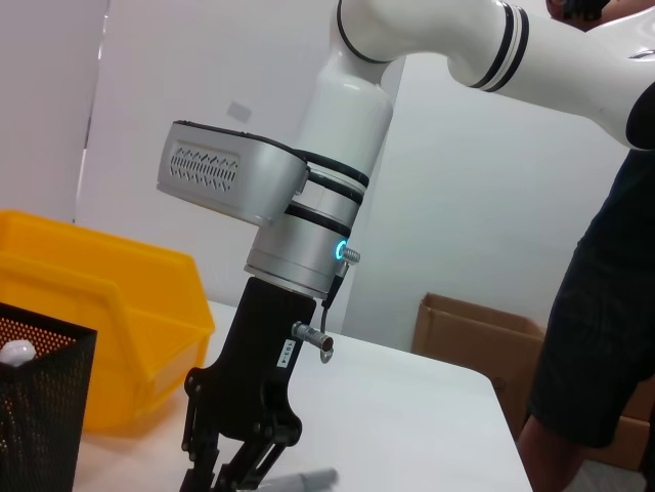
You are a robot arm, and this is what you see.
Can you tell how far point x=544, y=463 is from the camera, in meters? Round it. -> Close to 1.32 m.
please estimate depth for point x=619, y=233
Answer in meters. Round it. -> Maybe 1.12 m.
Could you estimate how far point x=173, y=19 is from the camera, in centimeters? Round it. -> The depth is 81 cm.
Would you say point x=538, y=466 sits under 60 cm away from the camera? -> No.
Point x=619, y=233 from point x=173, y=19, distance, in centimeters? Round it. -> Close to 83 cm.
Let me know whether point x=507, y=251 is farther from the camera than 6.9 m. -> No.
